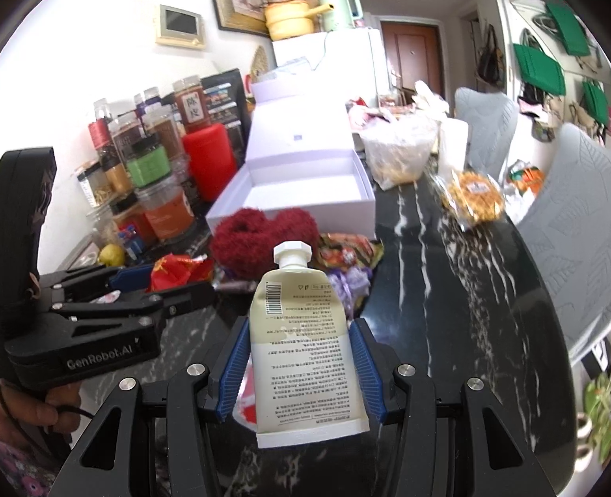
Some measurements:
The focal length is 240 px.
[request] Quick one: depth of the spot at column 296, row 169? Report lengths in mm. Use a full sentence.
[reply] The camera is separated from the spot at column 296, row 169 by 478 mm.
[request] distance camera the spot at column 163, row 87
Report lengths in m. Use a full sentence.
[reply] The distance between the lens and the spot at column 163, row 87 is 0.470 m.
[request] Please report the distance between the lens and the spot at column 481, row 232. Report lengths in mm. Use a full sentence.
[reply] Looking through the camera, the spot at column 481, row 232 is about 290 mm away.
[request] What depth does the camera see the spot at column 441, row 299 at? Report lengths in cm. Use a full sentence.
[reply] From where the picture was taken, the spot at column 441, row 299 is about 22.1 cm away.
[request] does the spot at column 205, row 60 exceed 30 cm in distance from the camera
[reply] yes
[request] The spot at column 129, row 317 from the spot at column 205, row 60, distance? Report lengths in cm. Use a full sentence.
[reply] Between the spot at column 129, row 317 and the spot at column 205, row 60, the distance is 88.5 cm.
